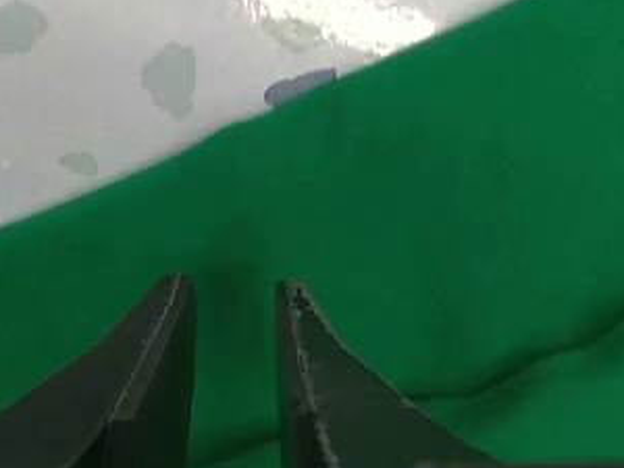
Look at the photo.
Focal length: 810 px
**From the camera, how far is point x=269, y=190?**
around 0.176 meters

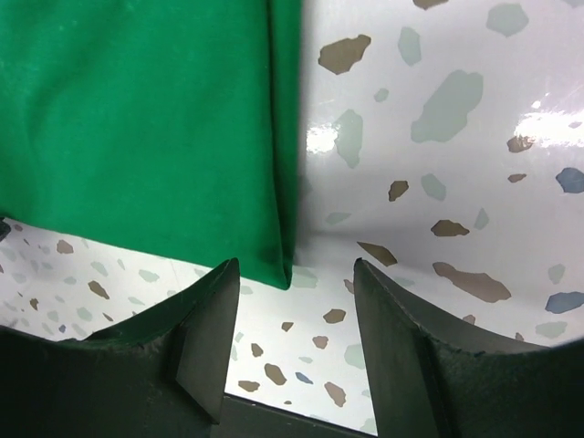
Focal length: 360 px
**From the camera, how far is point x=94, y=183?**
around 0.199 meters

